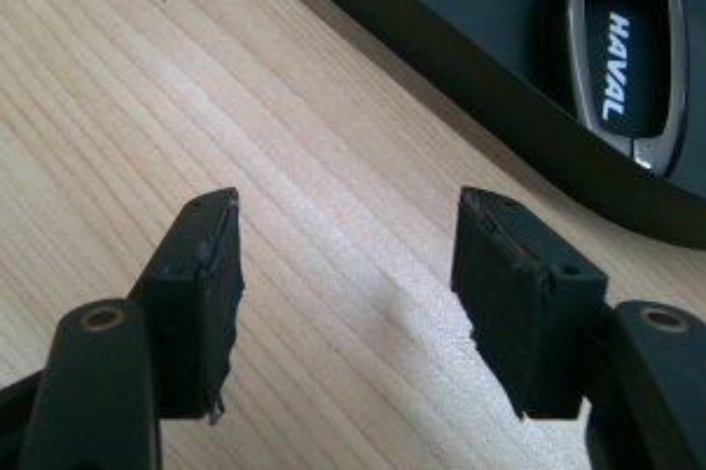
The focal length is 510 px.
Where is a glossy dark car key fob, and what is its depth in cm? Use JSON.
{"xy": [618, 43], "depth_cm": 15.7}
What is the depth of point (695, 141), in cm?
15.8
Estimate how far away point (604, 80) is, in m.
0.152
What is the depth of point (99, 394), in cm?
5.5
